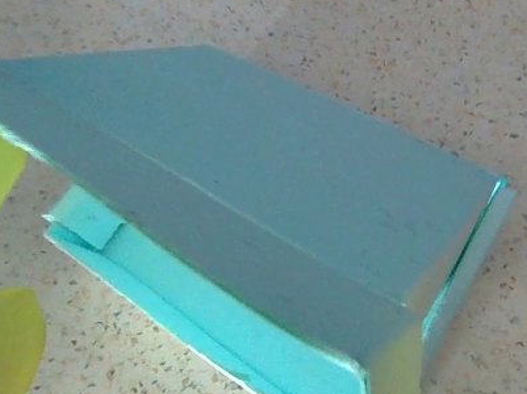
> Is the gripper going to be short of the brighter inner tray located at [247, 356] even after moving 0.03 m in the direction it points?
A: Yes
B: No
A: Yes
> Is the brighter inner tray located at [247, 356] within 0.04 m of the gripper's line of approach?
A: No
B: Yes
A: No
